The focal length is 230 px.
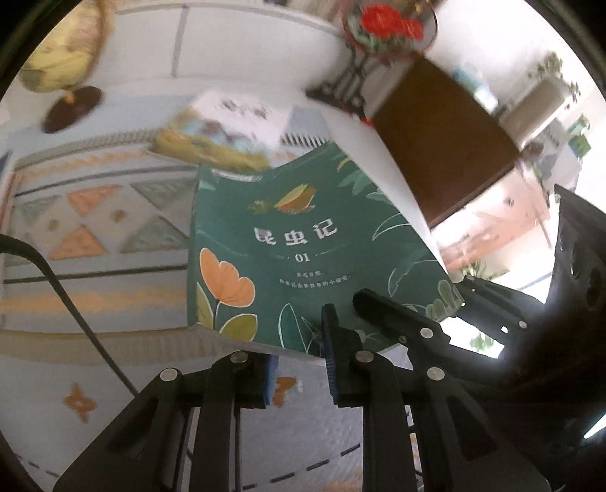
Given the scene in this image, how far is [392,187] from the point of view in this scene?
39.6 cm

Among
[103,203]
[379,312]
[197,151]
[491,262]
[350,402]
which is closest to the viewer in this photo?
[350,402]

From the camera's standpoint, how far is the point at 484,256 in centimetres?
120.4

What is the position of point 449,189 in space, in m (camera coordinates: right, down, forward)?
(0.290, -0.123, 0.376)

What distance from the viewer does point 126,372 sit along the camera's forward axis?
0.461 feet

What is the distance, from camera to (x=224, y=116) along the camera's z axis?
30.5 cm

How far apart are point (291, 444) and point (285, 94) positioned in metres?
0.57

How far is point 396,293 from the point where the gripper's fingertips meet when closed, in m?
0.06

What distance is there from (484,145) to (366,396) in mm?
445

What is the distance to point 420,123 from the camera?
41.3 cm

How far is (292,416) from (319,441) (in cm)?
4.3

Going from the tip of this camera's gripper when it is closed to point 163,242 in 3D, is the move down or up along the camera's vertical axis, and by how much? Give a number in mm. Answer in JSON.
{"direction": "up", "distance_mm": 45}

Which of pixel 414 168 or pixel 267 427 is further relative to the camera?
pixel 414 168

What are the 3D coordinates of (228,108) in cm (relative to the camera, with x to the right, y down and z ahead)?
(-11.7, -23.5, 31.7)

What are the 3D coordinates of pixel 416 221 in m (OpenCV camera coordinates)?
(0.212, -0.056, 0.384)

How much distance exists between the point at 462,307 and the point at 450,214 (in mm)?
328

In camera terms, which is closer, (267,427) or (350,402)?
(350,402)

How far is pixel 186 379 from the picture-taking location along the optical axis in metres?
0.07

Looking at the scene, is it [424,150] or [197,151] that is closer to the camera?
[197,151]

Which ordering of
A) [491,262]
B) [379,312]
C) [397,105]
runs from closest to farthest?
1. [379,312]
2. [397,105]
3. [491,262]

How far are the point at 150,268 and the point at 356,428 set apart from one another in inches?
10.57

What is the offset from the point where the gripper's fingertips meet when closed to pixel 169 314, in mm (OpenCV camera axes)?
(-117, 22, 50)

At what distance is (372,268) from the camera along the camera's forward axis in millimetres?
156

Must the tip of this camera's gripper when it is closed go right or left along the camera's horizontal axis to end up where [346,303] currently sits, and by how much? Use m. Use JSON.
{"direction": "right", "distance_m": 0.029}

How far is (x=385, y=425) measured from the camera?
45mm

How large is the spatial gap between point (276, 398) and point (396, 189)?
1.277 ft

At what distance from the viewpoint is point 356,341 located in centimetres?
8.8
